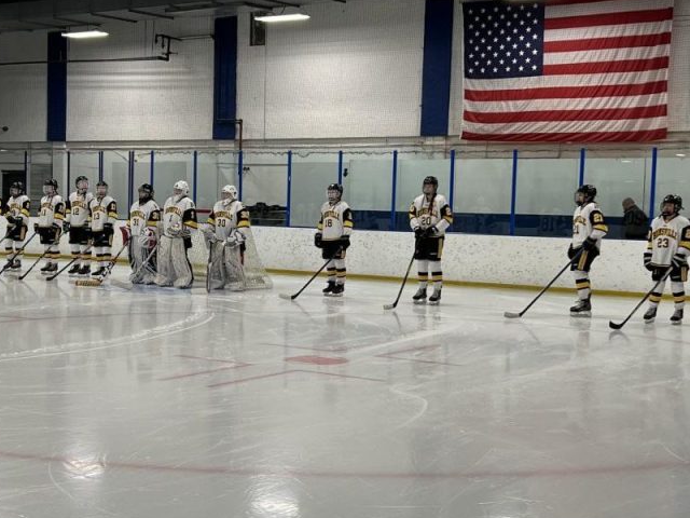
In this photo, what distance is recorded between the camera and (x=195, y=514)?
11.7 ft

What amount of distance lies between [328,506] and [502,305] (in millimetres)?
8711

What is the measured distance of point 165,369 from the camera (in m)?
6.74

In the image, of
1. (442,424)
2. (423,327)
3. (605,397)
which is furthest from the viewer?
(423,327)

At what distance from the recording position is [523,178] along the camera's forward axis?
15327mm

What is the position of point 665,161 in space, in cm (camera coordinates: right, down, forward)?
(448, -137, 1427)

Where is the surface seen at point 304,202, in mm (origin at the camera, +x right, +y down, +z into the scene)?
(-686, -959, 16980)

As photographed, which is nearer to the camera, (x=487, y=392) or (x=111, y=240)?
(x=487, y=392)

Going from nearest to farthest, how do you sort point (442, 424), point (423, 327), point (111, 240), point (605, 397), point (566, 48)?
point (442, 424)
point (605, 397)
point (423, 327)
point (111, 240)
point (566, 48)

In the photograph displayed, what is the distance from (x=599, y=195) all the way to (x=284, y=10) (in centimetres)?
749

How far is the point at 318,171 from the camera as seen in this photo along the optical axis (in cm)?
1697

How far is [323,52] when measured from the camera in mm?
19629

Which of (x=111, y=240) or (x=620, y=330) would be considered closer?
(x=620, y=330)

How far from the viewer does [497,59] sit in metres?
17.6

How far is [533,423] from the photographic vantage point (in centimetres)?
540

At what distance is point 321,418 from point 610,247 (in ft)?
31.7

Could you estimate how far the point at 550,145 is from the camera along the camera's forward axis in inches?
681

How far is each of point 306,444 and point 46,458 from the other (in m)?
1.19

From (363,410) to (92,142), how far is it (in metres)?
17.9

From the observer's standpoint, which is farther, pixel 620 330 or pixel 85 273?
pixel 85 273

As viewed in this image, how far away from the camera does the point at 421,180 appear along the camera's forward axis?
16351 millimetres

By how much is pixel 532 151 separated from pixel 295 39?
549 cm

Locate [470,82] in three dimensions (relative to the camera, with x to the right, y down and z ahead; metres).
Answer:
(2.22, -3.12, 17.87)
